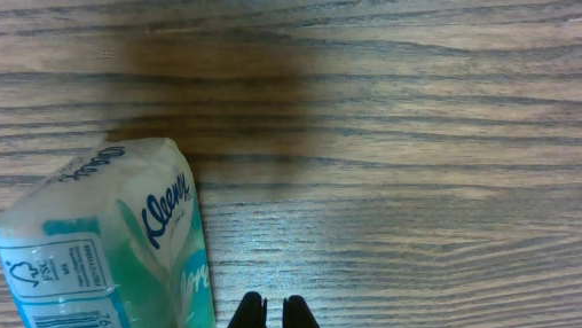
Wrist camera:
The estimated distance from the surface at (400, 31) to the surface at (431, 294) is ten centimetres.
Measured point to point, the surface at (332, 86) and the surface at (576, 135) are eight centimetres apart.
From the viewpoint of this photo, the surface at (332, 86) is eleven centimetres away.
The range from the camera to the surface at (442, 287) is fourteen centimetres.
